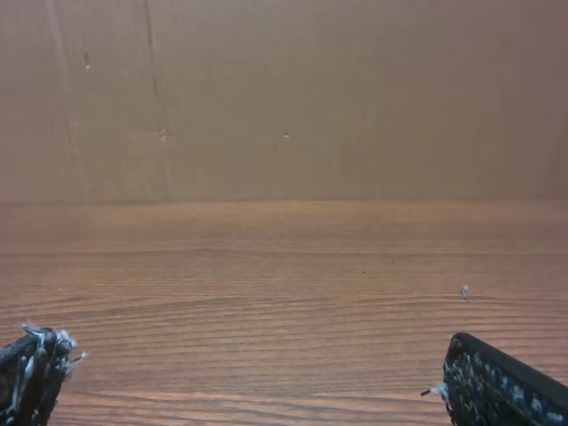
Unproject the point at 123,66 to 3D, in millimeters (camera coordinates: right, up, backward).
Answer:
(-235, 214, -544)

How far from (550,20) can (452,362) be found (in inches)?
24.41

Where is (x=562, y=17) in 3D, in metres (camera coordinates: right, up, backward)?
(0.374, 0.264, -0.537)

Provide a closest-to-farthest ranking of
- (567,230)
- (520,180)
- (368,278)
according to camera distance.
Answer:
(368,278) → (567,230) → (520,180)

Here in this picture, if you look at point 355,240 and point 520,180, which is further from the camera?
point 520,180

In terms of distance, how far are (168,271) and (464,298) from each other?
328 mm

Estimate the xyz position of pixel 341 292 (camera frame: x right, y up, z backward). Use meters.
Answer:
(0.061, -0.086, -0.417)

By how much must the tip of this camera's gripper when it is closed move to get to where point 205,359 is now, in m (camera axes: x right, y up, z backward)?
(-0.062, -0.093, -0.236)

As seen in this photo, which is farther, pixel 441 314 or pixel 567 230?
pixel 567 230

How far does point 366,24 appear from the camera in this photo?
533 mm

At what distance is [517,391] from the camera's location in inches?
2.88

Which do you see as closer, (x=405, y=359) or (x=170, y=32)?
(x=405, y=359)

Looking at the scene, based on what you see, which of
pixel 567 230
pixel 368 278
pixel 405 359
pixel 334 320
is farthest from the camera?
pixel 567 230

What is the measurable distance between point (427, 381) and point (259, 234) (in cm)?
28.4

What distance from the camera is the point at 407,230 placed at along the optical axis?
54.8 centimetres

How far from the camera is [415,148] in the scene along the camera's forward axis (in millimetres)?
612

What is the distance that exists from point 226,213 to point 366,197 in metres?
0.232

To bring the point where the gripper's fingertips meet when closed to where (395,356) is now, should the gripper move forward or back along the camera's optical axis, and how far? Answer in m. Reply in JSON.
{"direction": "forward", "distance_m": 0.242}

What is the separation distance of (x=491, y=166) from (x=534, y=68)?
14.9 centimetres

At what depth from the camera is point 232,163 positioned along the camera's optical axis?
2.011 ft

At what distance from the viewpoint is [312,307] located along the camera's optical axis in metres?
0.396

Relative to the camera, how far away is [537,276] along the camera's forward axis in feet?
1.470

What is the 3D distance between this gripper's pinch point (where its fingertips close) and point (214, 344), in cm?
27.1

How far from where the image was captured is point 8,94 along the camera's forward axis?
1.810 ft

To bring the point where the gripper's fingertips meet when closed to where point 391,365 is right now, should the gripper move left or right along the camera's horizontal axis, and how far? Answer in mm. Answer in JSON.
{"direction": "right", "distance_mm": 96}

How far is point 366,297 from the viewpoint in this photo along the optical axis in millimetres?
411

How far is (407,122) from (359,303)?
32.0 centimetres
